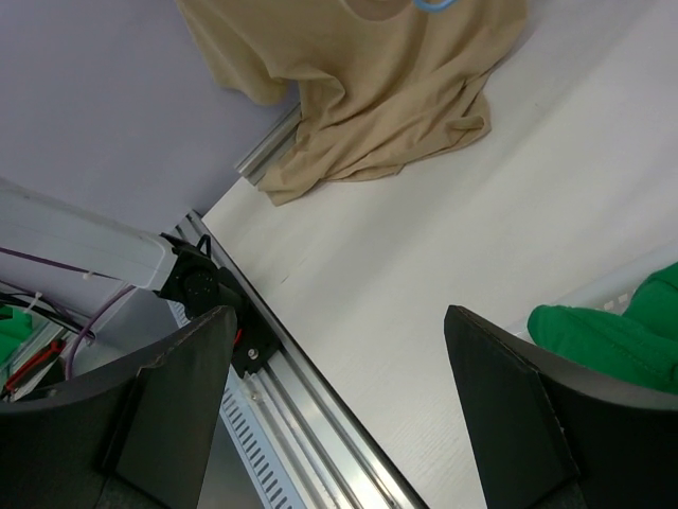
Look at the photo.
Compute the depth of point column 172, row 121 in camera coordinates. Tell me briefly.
Roughly 27.9 inches.
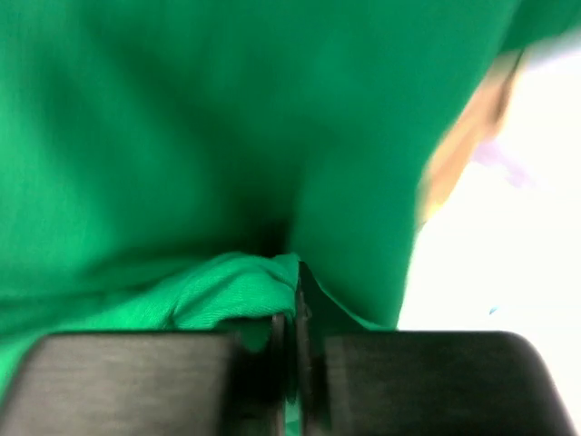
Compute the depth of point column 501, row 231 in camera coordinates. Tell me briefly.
Roughly 26.9 inches.
